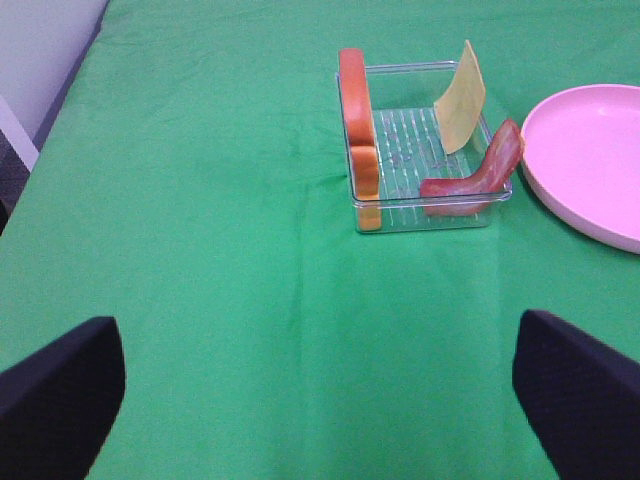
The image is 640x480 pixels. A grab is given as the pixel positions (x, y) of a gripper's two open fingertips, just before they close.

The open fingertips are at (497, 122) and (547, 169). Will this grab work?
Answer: No

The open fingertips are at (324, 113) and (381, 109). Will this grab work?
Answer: Yes

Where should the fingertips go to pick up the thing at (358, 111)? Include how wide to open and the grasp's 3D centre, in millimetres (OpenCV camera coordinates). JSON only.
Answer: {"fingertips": [[416, 175], [428, 233]], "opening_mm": 70, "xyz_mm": [94, -14, 446]}

